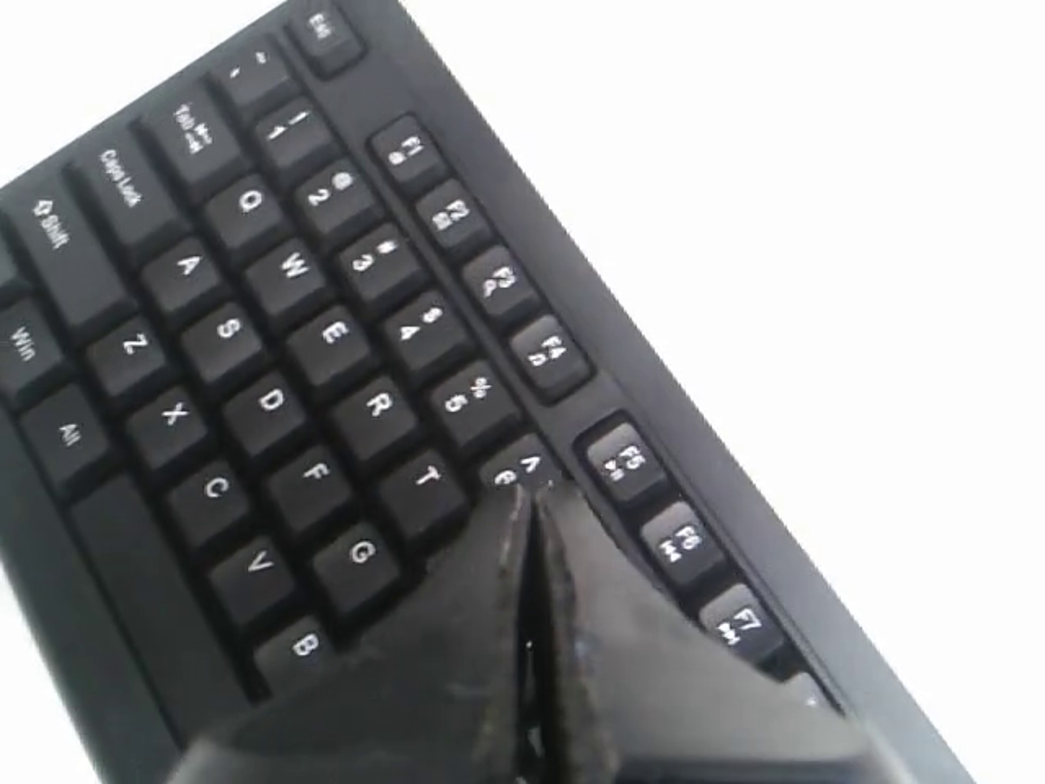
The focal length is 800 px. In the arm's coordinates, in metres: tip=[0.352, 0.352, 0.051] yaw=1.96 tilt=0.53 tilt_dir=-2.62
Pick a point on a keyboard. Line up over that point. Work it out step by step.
Keyboard: pixel (302, 322)
Spot straight below the gripper: (540, 562)
Offset right in the picture ≈ -0.054 m
Offset up in the picture ≈ 0.050 m
Picture right, in the arm's axes = (cos(yaw), sin(yaw)) = (cos(1.96), sin(1.96)) = (-0.379, 0.925)
Picture up, in the arm's axes = (-sin(yaw), cos(yaw)) = (-0.925, -0.379)
Move = offset right × picture right + offset up × picture up = -0.054 × (-0.379, 0.925) + 0.050 × (-0.925, -0.379) = (-0.026, -0.069) m
Goal = tip + move = (0.352, 0.352) + (-0.026, -0.069) = (0.326, 0.283) m
Distance to move = √((-0.026)² + (-0.069)²) = 0.074 m
Lined up already (within 0.02 m)? 0.074 ≥ 0.02, so no
